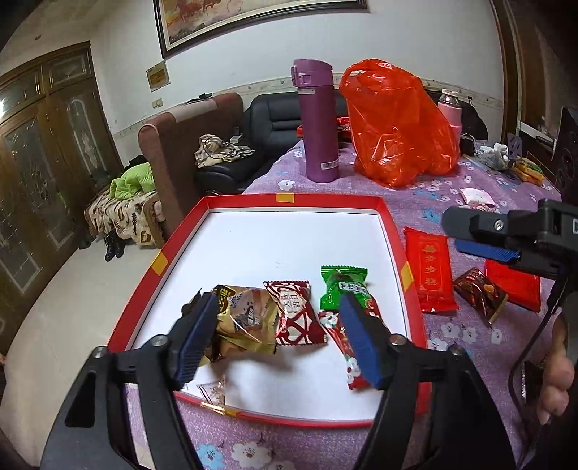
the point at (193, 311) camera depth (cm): 9
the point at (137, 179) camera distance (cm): 142
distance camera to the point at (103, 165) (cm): 220
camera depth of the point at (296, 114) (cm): 140
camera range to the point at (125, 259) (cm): 157
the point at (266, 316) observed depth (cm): 16
